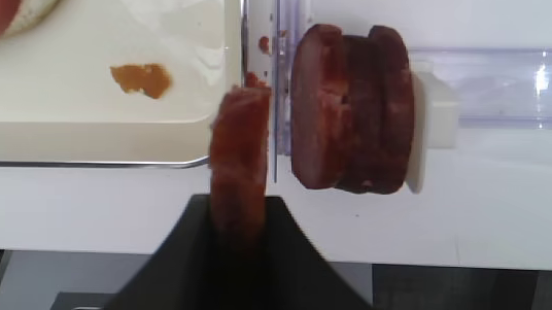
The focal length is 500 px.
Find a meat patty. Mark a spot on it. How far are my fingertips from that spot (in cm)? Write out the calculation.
Where the fingertips would meet: at (237, 235), depth ≈ 11.9 cm
Meat patty: at (321, 114), depth ≈ 16.0 cm
Ahead = object depth − fingertip depth = 16.0 − 11.9 = 4.1 cm
Right of the fingertips ≈ 2.7 cm
Down from the fingertips ≈ -2.7 cm
Distance = √(ahead² + right² + down²) = √(4.1² + 2.7² + (-2.7)²) = 5.6 cm
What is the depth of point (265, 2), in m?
0.208
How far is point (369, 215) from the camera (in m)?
0.237
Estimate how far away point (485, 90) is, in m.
0.214
